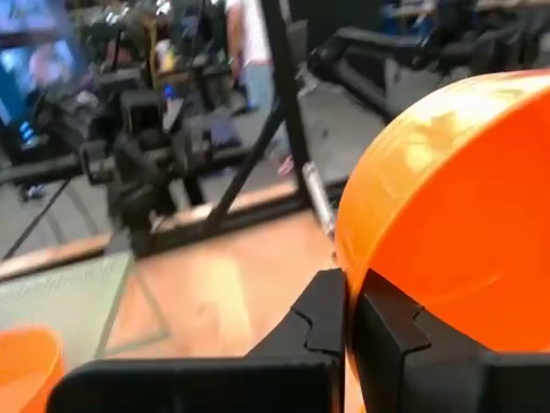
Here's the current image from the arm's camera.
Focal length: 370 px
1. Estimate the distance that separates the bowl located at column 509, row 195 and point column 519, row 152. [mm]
19 mm.
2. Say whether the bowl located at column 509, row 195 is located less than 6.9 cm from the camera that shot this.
No.
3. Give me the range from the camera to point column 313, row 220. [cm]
83.8 cm.
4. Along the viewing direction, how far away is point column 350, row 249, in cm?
9.9 cm.
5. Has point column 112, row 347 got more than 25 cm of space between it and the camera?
Yes.
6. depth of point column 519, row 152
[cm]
13.3 cm.
